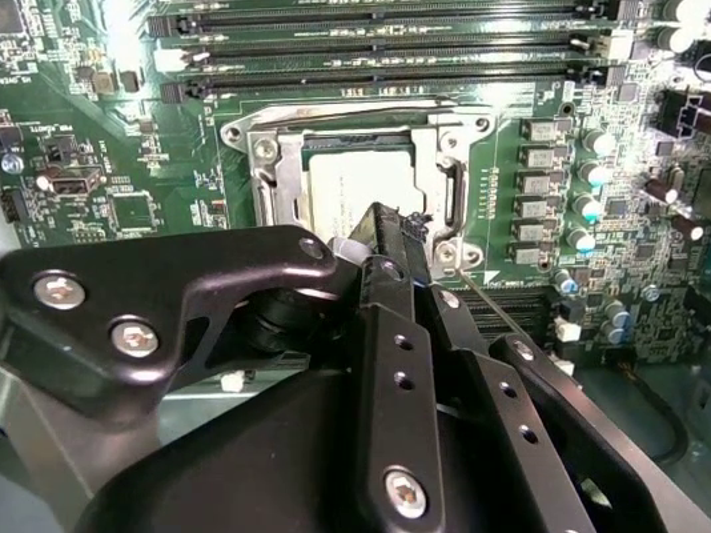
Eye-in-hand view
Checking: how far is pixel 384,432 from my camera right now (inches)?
It's about 2.9 inches away.
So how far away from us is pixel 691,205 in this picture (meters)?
It's 0.217 meters away.
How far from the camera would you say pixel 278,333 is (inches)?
Roughly 4.4 inches.
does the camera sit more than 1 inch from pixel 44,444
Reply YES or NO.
YES
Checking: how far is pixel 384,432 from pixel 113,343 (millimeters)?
~38 millimeters
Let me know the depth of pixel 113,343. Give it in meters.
Depth: 0.069 meters.
